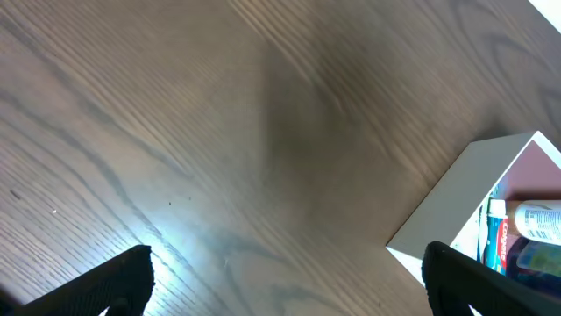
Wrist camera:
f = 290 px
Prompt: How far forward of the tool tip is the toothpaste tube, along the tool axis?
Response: approx. 20.5cm

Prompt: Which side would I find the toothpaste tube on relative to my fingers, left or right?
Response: right

